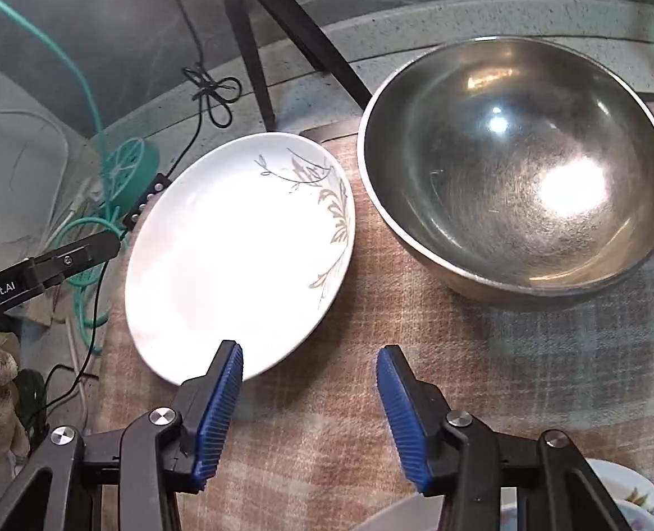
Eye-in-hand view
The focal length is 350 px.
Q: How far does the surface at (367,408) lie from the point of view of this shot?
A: Approximately 0.167 meters.
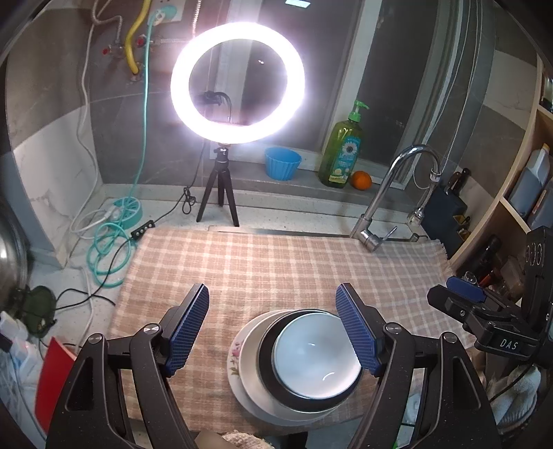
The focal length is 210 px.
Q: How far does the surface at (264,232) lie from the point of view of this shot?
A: Approximately 0.560 meters.
